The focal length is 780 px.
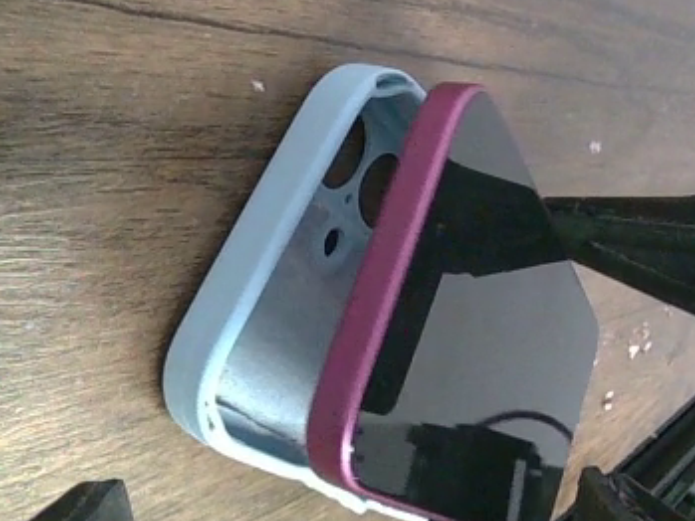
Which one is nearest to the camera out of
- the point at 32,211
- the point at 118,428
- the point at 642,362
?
the point at 32,211

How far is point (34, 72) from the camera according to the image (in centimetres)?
10.0

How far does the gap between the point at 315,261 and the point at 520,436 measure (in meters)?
0.070

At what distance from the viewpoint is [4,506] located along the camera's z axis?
115 millimetres

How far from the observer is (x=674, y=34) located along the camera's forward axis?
280 millimetres

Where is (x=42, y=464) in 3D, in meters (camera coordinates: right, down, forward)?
(-0.046, 0.031, 0.119)

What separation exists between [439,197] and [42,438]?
7.1 cm

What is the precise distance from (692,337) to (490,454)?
1.007 feet

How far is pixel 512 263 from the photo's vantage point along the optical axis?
0.522 feet

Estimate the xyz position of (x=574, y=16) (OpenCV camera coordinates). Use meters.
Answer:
(0.063, -0.068, 0.215)

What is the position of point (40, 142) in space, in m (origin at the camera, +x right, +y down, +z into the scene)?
(-0.041, -0.016, 0.104)

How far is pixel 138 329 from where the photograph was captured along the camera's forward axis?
12.6cm

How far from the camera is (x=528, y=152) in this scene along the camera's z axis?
0.707 ft

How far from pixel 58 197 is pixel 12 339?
0.021 metres

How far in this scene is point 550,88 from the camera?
21.5 cm

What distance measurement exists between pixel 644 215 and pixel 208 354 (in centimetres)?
10.3

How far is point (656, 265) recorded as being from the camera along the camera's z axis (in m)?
0.190

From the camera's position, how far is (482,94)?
0.433 ft

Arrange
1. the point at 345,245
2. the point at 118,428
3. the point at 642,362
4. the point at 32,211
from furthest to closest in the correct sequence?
1. the point at 642,362
2. the point at 345,245
3. the point at 118,428
4. the point at 32,211

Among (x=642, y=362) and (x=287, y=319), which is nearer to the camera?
(x=287, y=319)

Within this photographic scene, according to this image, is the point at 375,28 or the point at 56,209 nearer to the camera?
the point at 56,209

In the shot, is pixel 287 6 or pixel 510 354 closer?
pixel 287 6

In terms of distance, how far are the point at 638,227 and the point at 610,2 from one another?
9.1cm
